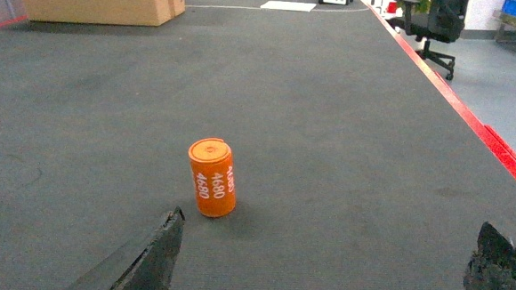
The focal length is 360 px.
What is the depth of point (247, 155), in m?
0.52
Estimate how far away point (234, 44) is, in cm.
102.0
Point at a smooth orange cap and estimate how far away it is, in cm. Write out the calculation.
Position in the image: (210, 150)
Edges: (189, 150), (229, 150)
Apparent span = 229 - 189 = 40 px
Real span ≈ 4.4 cm
Distance from the camera = focal length * real span / apparent span = 360 * 4.4 / 40 = 39.6 cm
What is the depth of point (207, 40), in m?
1.04
